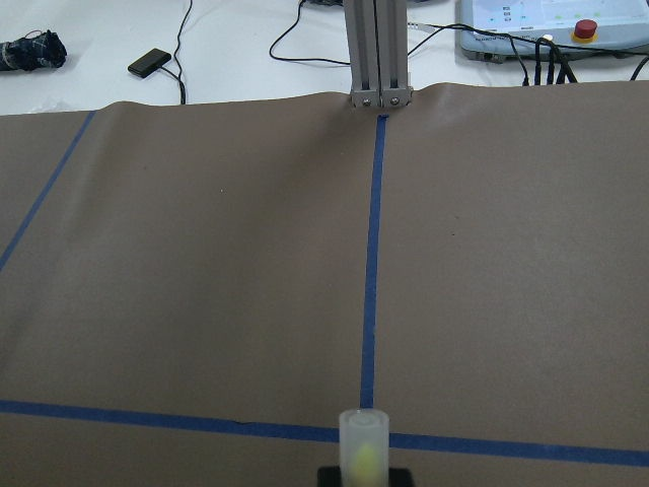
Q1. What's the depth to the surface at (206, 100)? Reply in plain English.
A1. The distance between the lens and the surface at (206, 100) is 806 mm.

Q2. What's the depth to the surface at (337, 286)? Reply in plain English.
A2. The distance between the lens and the surface at (337, 286) is 422 mm.

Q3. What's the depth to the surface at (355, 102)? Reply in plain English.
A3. The distance between the lens and the surface at (355, 102) is 553 mm.

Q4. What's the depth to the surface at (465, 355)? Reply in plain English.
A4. The distance between the lens and the surface at (465, 355) is 368 mm.

